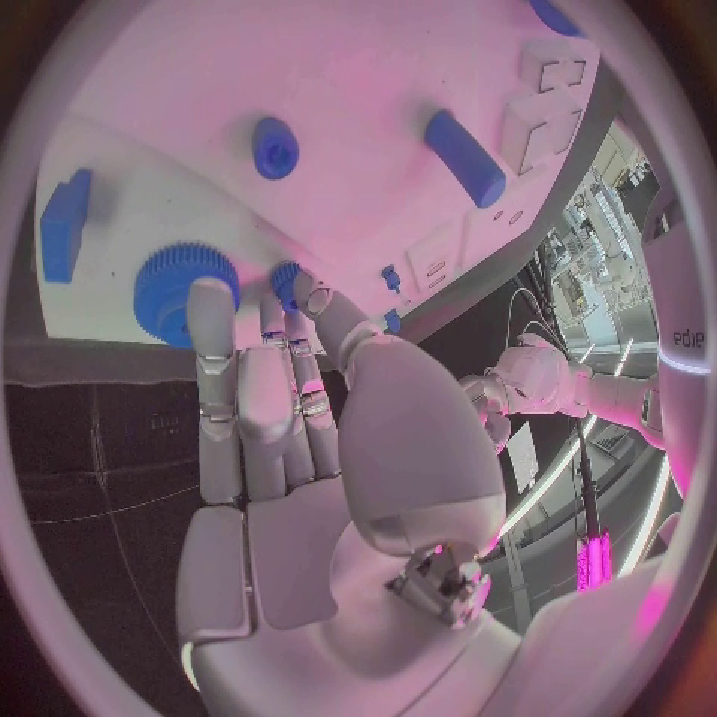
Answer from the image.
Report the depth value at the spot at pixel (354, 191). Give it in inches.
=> roughly 3.3in
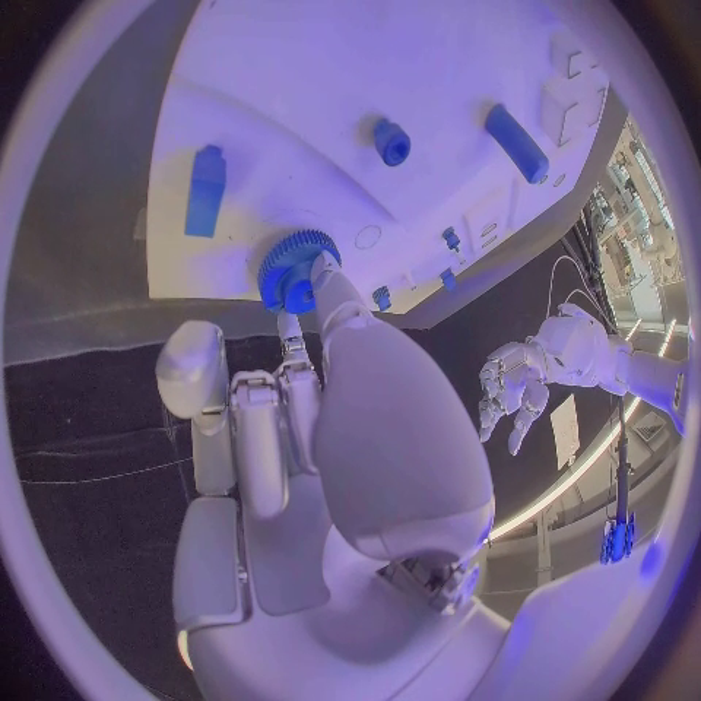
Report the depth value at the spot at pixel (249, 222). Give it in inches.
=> roughly 3.7in
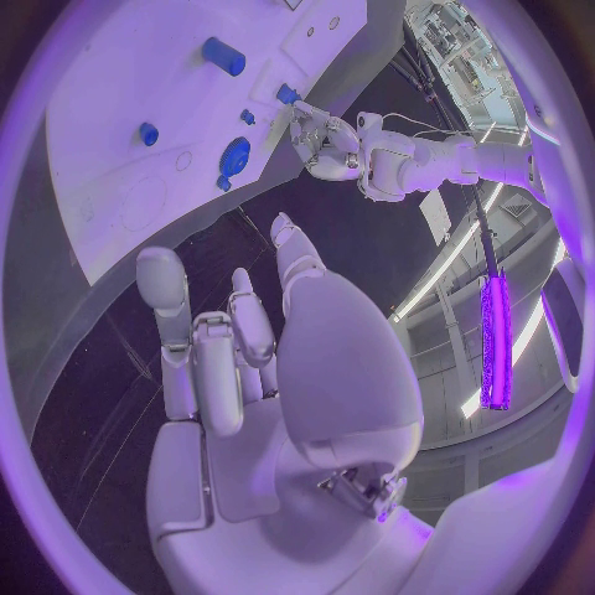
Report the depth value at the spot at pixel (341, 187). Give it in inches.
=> roughly 35.6in
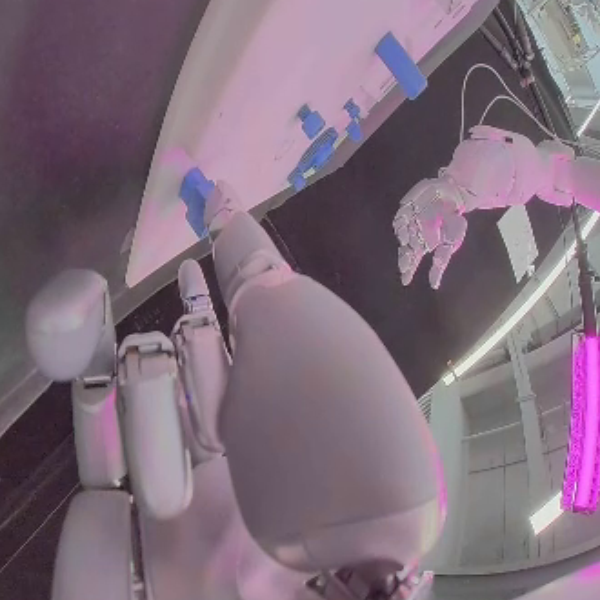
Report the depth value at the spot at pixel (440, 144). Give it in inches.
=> roughly 31.6in
